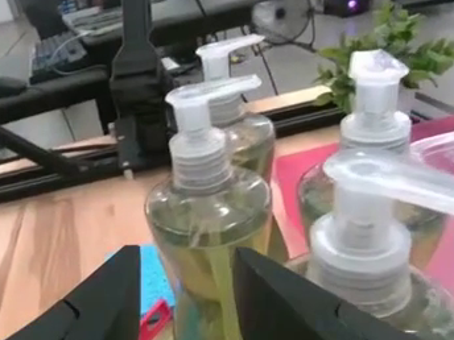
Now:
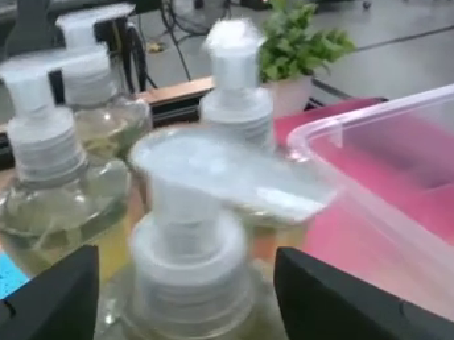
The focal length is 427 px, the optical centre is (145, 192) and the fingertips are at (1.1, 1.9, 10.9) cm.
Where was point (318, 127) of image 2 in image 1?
[435, 143]
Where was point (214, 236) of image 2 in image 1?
[387, 236]
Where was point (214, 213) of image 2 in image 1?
[387, 217]
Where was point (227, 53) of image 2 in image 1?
[370, 82]
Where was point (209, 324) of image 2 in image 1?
[376, 307]
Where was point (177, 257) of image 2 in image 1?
[354, 250]
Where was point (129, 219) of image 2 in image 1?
[270, 226]
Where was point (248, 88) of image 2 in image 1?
[388, 112]
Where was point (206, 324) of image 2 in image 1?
[374, 307]
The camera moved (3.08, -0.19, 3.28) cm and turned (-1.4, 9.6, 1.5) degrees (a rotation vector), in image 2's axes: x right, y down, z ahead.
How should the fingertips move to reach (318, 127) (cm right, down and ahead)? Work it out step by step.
In image 1: (435, 143)
Lens distortion: small, but the shift is too small to rely on once the turn is undone
Depth by eye ~ 29.3 cm
Right of the camera = (x - centre x) * depth / focal length = (318 - 145) * 29.3 / 427 = 11.9 cm
Down from the camera = (y - centre y) * depth / focal length = (127 - 192) * 29.3 / 427 = -4.5 cm
From the fingertips = (right, down, depth) - fingertips = (11.9, -4.5, 29.3) - (1.1, 1.9, 10.9) = (10.8, -6.4, 18.4) cm
Between the fingers? no
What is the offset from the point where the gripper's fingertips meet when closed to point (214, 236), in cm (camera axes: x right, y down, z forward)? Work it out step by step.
In image 1: (387, 236)
Lens distortion: small
Without the rotation = (387, 236) rotated by (1.4, -9.6, -1.5) degrees = (300, 218)
Parallax in x = 300 - 214 = 86 px
Pixels from centre = 300 - 145 = 155 px
Depth = (focal length * move right - pixels from centre * move ahead) / parallax = (427 * 3.08 - 155 * 3.28) / 86 = (1315.16 - 508.4) / 86 = 806.76 / 86 = 9.4 cm
Right of the camera = (x - centre x) * depth / focal length = (214 - 145) * 9.4 / 427 = 1.5 cm
Down from the camera = (y - centre y) * depth / focal length = (236 - 192) * 9.4 / 427 = 1.0 cm
From the fingertips = (right, down, depth) - fingertips = (1.5, 1.0, 9.4) - (1.1, 1.9, 10.9) = (0.4, -0.9, -1.5) cm
Between the fingers? maybe
